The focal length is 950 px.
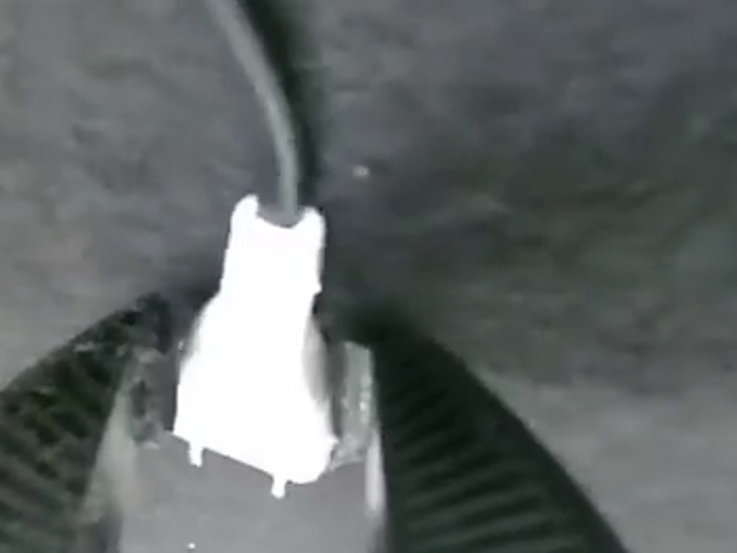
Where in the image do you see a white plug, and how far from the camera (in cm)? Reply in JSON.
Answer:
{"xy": [262, 369], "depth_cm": 11.5}

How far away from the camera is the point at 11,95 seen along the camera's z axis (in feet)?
0.302

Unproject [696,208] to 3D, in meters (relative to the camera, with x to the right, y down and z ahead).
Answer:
(0.030, -0.006, 0.092)

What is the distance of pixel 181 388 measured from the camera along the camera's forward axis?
12.4 cm

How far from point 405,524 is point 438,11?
0.049 metres

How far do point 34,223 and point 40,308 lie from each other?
22 millimetres

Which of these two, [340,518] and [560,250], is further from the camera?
[340,518]

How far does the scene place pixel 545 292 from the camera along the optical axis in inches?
4.22

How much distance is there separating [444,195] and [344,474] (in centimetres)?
7.6

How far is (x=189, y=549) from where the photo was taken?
0.691 ft

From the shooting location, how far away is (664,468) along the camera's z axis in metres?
0.137

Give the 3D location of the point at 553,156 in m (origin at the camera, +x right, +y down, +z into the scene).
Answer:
(0.017, -0.011, 0.088)

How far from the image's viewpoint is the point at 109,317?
0.121 m

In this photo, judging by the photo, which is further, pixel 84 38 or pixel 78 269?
pixel 78 269

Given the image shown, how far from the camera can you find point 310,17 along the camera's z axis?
78 mm

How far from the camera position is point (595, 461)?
0.140 metres

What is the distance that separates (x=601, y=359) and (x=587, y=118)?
4.1cm

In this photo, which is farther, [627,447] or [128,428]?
[627,447]

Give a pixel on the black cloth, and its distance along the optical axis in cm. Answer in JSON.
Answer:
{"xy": [641, 30], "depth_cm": 7.5}
